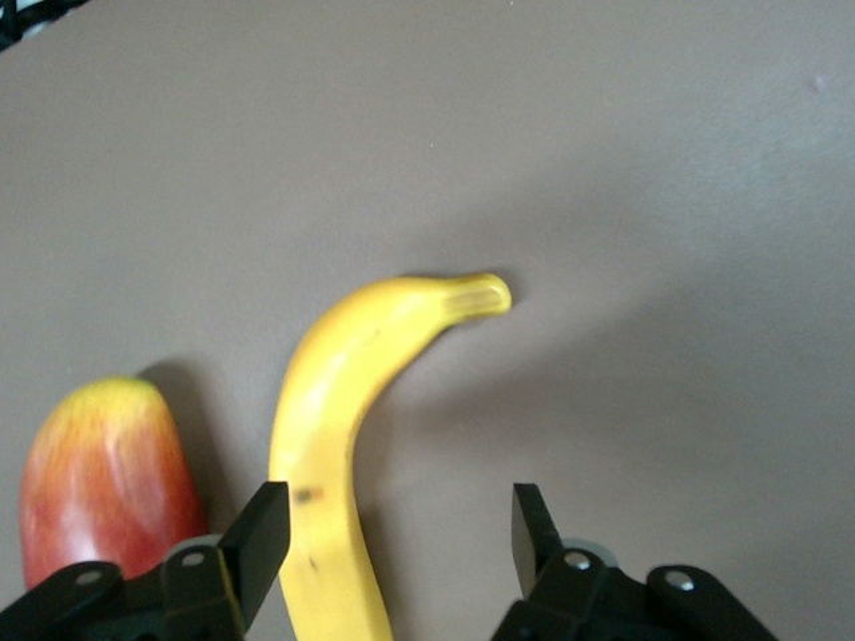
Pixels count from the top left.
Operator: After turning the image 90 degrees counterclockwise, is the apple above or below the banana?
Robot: Below
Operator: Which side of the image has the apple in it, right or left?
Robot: Left
